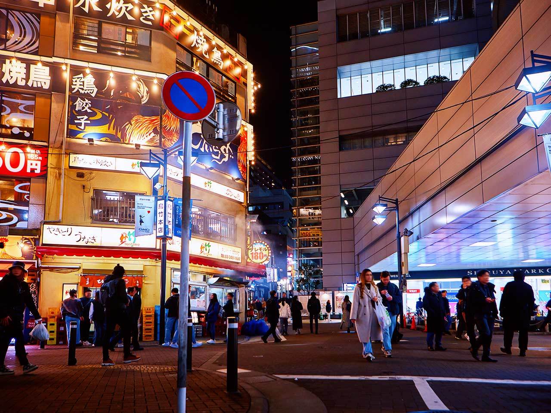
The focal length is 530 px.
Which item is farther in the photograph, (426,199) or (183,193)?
(426,199)

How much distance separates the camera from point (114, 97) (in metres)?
22.5

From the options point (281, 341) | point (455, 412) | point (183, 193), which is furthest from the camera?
point (281, 341)

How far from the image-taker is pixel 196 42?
1048 inches

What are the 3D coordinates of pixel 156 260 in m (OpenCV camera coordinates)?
(-4.82, 2.19, 21.44)

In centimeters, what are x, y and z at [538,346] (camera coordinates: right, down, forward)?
(733, 390, 1473)

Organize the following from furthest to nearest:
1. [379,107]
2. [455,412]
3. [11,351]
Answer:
[379,107]
[11,351]
[455,412]

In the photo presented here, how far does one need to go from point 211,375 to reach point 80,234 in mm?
13361

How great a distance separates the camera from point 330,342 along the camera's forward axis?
17.4 m

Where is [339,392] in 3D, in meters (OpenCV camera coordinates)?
(0.87, 2.55, 7.22)

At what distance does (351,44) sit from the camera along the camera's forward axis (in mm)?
48500

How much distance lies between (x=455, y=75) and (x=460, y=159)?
3334cm

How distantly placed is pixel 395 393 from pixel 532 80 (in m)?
5.94

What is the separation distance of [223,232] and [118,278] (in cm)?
1624

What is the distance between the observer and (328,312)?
42.9 meters

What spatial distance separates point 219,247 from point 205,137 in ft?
59.4

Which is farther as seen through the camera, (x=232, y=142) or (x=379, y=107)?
(x=379, y=107)

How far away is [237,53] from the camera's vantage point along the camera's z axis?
3036 centimetres

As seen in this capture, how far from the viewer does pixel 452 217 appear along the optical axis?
1689 cm

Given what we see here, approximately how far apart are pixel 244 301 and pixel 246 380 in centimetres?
2096

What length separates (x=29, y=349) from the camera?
1636 cm

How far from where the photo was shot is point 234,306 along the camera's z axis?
2797 centimetres
